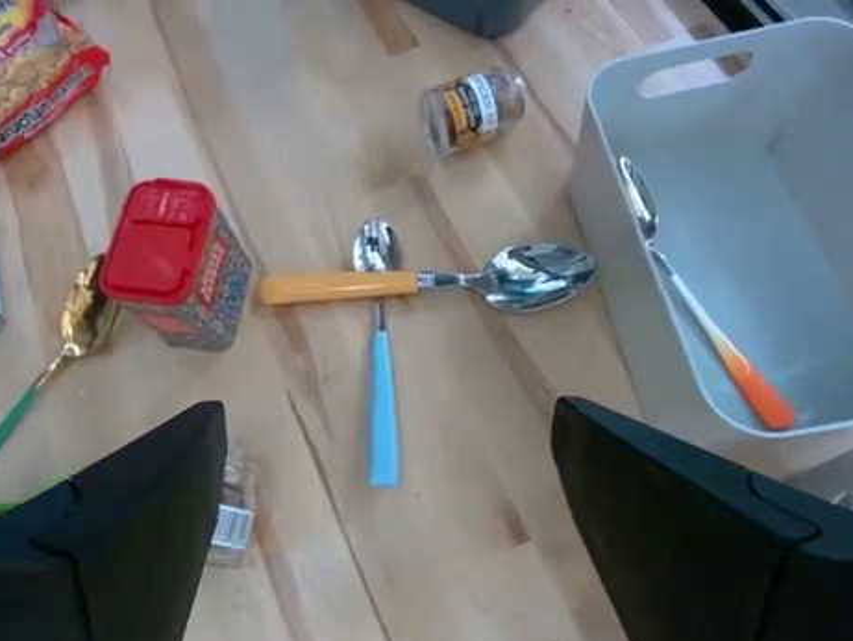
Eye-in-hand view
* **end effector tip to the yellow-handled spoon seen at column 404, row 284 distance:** 25 cm.
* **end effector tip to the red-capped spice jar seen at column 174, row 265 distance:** 21 cm.
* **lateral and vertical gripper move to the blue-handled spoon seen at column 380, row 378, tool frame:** Right: 1 cm, then down: 9 cm.
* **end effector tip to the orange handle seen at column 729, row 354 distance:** 28 cm.
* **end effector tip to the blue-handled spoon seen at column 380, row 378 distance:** 22 cm.
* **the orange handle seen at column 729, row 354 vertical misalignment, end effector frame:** Down: 7 cm.
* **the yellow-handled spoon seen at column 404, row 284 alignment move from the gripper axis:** Right: 2 cm, then down: 4 cm.
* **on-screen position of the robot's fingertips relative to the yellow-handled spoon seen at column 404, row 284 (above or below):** Below.
